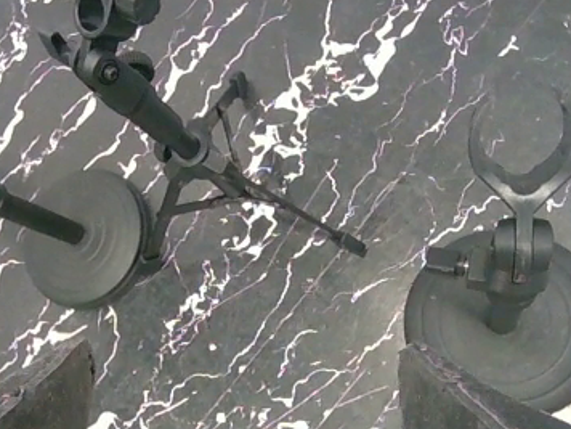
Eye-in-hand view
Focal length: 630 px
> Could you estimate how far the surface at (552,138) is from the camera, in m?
~0.41 meters
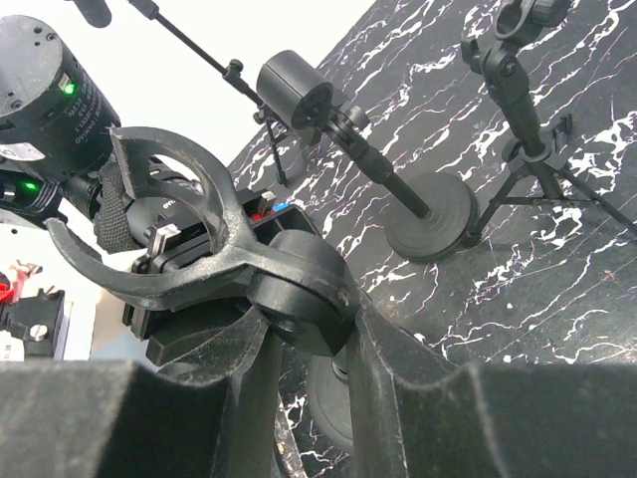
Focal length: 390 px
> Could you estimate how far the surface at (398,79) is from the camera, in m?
~0.58 meters
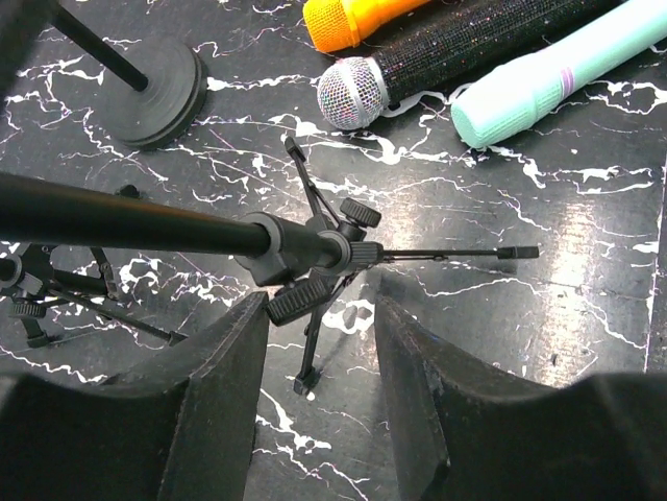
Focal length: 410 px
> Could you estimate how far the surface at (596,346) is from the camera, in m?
~0.25 meters
